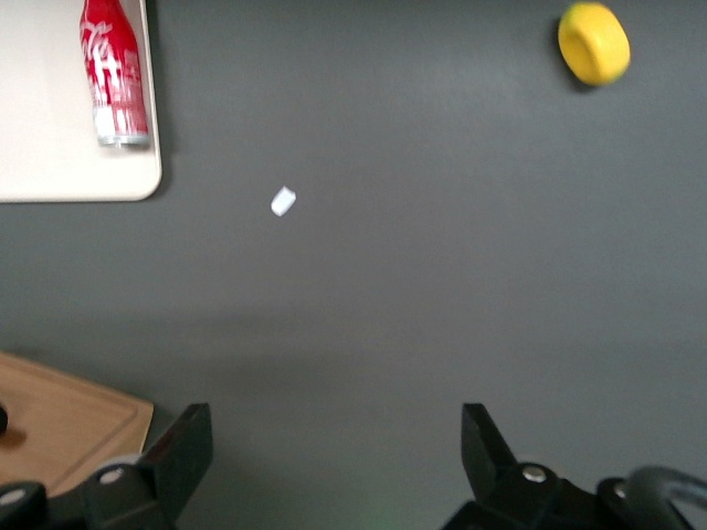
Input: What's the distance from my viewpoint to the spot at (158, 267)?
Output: Close to 0.514 metres.
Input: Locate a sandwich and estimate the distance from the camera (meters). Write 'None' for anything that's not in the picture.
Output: None
